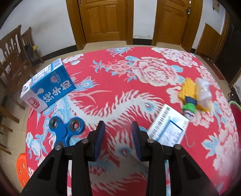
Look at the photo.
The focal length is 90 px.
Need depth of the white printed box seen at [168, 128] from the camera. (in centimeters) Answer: 10.6
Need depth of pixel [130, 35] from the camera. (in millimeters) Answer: 1239
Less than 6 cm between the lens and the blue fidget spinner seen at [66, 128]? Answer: No.
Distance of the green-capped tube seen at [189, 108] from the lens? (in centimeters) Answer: 12.1
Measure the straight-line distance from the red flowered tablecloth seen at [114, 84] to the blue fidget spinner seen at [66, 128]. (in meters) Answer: 0.116
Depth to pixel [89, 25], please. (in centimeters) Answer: 121.6
